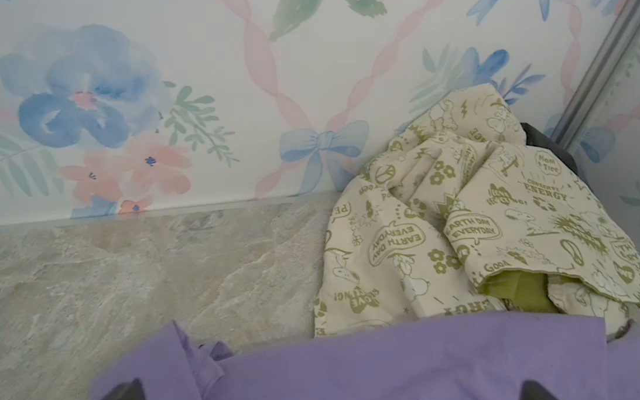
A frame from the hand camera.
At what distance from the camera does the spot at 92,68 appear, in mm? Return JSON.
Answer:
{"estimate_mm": 415}
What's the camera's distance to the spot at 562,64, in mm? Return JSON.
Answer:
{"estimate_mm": 668}
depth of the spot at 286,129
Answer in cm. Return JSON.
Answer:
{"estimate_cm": 54.9}
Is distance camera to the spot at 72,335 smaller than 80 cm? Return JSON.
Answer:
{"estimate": true}
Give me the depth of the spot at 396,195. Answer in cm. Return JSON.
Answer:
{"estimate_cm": 52.4}
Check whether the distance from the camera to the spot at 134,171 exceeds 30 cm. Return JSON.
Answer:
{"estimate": true}
